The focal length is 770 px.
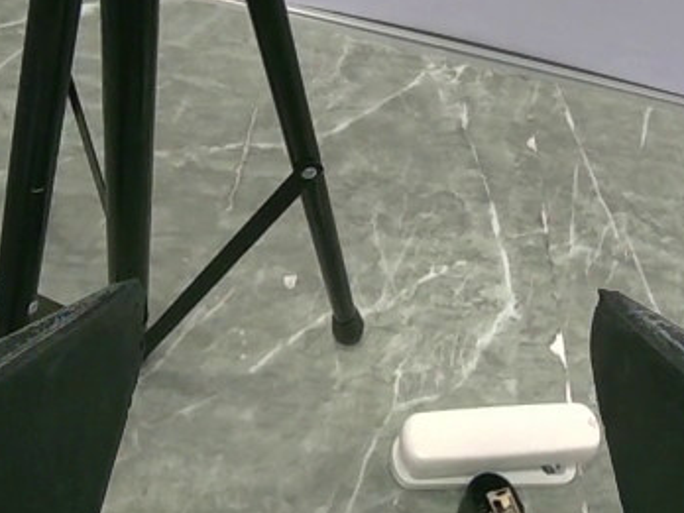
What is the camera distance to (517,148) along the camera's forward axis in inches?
23.98

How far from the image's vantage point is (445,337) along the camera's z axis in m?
0.479

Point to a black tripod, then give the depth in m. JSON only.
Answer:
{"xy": [124, 32], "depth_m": 0.255}

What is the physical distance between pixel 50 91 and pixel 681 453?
0.192 meters

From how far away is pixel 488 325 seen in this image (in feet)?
1.612

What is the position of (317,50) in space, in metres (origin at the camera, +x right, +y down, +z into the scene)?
(-0.020, -0.172, 0.635)

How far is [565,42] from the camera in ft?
2.280

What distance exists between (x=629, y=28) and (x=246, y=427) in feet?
1.652

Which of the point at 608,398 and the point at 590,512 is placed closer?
the point at 608,398

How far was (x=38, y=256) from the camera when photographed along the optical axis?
256 millimetres

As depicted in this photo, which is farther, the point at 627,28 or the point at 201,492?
the point at 627,28

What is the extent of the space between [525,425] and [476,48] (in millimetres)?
409

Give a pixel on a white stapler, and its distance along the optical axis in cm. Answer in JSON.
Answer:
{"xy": [500, 443], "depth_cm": 39.1}

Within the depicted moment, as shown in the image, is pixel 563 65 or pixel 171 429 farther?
pixel 563 65

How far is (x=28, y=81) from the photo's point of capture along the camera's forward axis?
221 millimetres

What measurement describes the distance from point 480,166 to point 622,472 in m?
0.475

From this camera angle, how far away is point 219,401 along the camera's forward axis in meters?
0.424

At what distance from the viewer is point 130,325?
147 mm

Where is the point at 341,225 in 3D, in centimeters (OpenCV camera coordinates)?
(0.0, -2.2, 51.9)
